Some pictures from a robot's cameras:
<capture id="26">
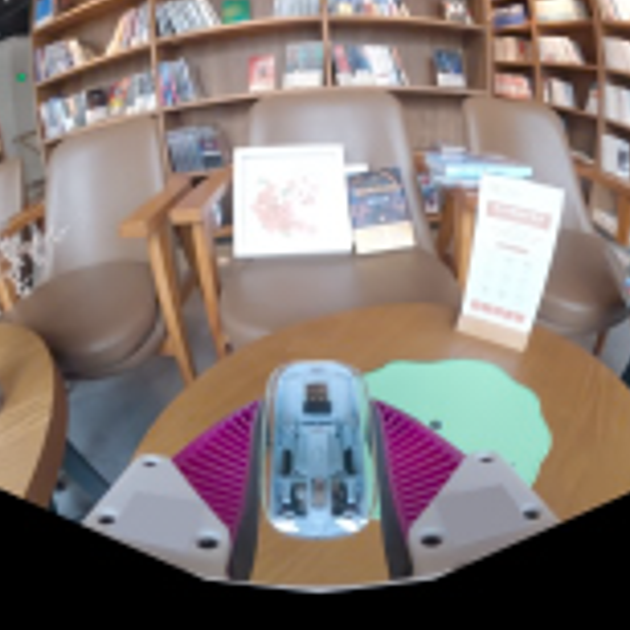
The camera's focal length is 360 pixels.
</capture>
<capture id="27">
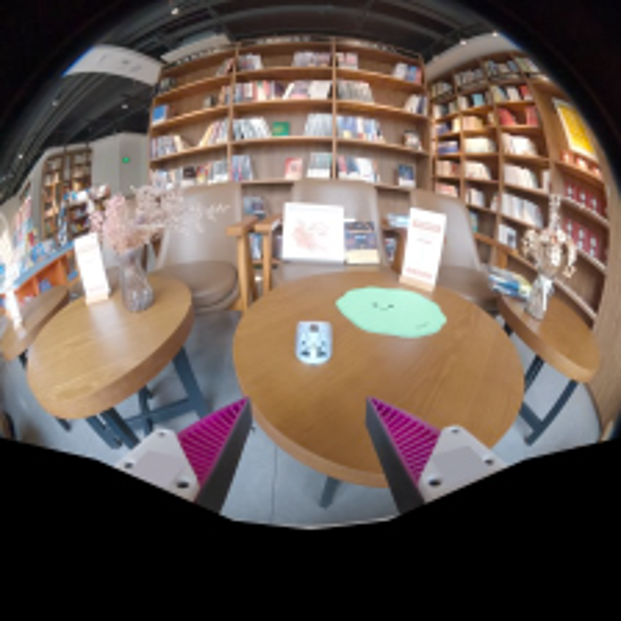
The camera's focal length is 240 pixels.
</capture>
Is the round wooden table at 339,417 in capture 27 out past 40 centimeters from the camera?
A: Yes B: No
B: No

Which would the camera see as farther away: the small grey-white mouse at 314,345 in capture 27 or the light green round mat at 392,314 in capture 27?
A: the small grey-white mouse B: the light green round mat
B: the light green round mat

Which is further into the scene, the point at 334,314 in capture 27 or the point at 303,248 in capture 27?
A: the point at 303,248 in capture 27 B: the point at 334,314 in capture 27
A: the point at 303,248 in capture 27

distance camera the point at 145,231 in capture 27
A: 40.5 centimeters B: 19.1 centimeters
A: 40.5 centimeters

